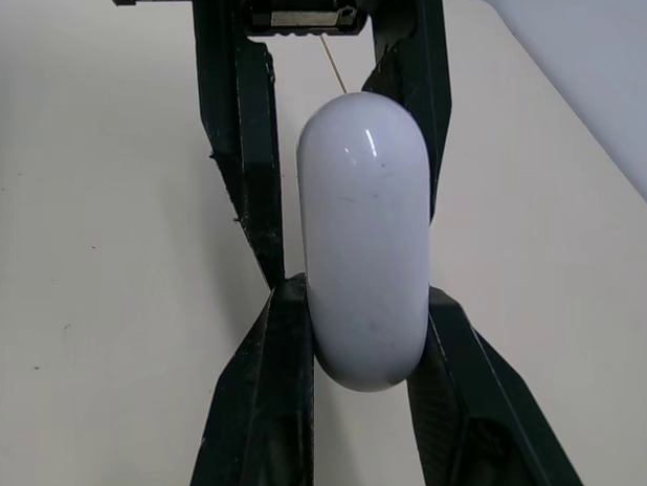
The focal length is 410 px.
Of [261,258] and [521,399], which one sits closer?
[521,399]

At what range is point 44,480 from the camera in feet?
0.432

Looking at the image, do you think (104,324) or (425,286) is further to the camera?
(104,324)

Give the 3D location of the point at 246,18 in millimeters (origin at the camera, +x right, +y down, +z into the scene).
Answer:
(-18, -54, 97)

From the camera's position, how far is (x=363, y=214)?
0.064m

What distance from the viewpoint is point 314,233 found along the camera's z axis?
2.70 inches

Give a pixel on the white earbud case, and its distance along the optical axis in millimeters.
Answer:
(363,225), 64 millimeters

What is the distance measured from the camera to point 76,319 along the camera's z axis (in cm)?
16.5

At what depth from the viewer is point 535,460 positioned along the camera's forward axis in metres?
0.056

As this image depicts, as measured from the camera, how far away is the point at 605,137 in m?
0.500

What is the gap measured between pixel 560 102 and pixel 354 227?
0.579 metres

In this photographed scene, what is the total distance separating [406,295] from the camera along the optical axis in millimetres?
67

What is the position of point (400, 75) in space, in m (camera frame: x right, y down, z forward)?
(0.018, -0.039, 0.095)

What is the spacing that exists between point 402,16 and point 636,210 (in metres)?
0.463

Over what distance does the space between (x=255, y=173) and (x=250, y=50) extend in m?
0.028

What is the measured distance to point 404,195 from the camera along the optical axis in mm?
65

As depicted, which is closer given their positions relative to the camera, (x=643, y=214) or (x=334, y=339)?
(x=334, y=339)
